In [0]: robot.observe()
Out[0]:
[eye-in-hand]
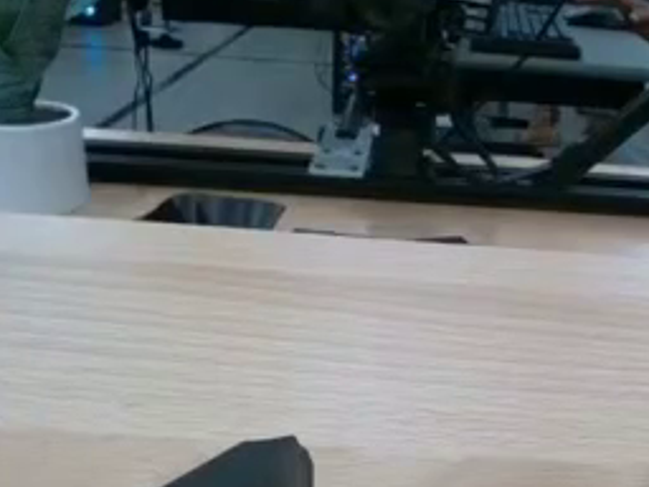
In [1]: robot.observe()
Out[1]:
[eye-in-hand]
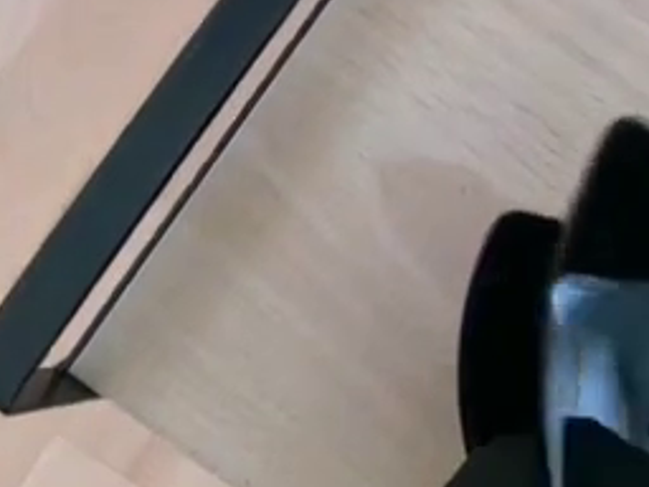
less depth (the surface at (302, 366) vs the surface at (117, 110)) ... The surface at (302, 366).
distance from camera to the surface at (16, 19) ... 351 mm.
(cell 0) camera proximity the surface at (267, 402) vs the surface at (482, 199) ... The surface at (267, 402).
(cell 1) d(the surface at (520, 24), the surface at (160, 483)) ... 225 mm.
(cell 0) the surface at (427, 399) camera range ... 181 mm.
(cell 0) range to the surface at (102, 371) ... 193 mm.
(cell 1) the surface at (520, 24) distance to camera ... 170 mm.
